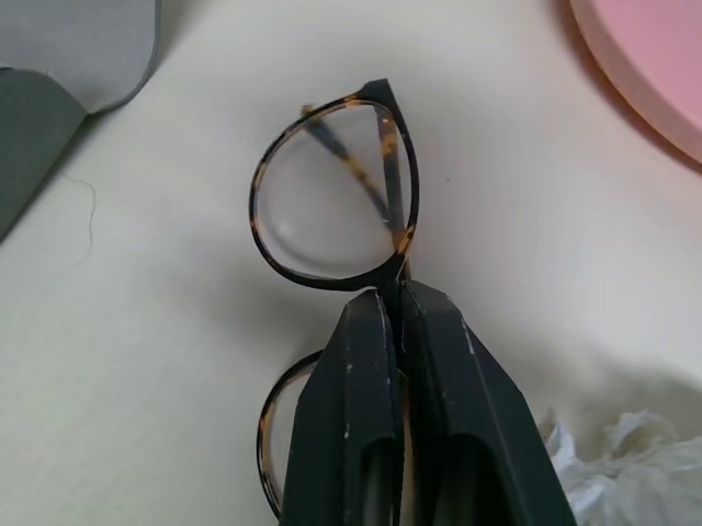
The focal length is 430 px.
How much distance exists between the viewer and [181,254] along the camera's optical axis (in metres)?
0.12

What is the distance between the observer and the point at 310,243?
0.12 m

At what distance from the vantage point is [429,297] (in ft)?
0.27

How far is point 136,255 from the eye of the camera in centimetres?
12.0

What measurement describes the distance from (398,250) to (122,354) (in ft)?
0.26

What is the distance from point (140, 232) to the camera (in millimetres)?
122

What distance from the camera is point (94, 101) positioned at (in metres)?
0.13

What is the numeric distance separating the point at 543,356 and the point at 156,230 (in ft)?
0.38

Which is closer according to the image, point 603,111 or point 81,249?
point 81,249

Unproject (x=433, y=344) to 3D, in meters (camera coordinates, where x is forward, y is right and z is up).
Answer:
(0.069, 0.014, -0.013)

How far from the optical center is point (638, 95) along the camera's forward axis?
0.468ft

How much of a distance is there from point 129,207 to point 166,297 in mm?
29

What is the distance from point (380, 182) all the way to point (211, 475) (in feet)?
0.29

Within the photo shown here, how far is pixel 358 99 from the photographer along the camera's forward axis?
130 mm

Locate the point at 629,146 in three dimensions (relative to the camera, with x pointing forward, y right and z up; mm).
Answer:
(147, 97, 40)

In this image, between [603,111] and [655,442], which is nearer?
[655,442]

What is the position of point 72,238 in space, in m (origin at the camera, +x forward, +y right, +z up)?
(0.120, -0.076, 0.007)

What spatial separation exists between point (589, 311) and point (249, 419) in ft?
0.33

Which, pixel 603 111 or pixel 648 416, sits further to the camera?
pixel 603 111

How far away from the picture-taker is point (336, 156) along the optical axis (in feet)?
0.41

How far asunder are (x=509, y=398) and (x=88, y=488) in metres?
0.10
